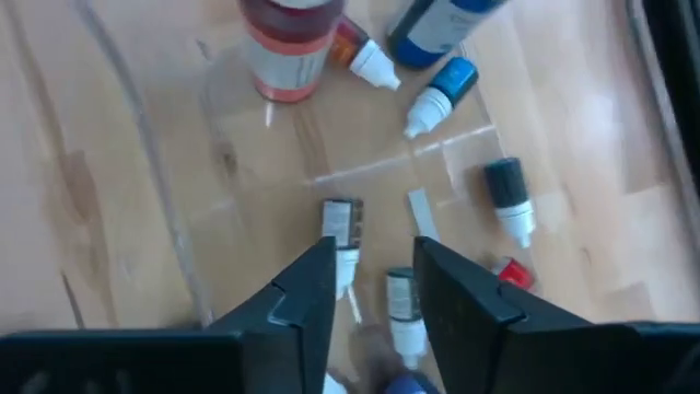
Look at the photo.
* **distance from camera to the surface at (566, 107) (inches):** 8.7
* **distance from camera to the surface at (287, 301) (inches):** 2.6
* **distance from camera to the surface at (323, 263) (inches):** 3.4
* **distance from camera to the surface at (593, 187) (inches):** 8.7
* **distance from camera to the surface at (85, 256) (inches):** 6.5
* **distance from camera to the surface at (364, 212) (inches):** 7.5
